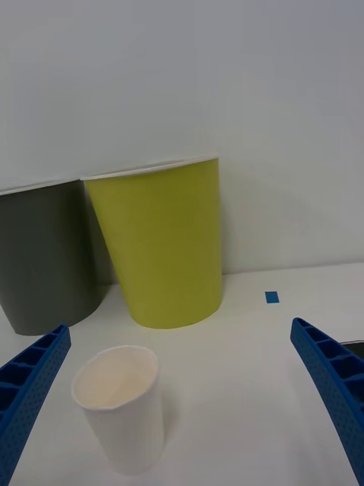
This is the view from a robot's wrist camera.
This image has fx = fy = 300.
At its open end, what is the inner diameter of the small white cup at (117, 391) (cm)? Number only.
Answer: 6.3
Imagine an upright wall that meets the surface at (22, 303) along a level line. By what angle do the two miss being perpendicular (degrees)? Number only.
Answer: 85
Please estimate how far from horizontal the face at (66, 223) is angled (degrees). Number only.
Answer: 81
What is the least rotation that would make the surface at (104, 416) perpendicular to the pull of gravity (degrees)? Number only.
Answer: 81
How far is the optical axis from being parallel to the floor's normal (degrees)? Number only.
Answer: 73
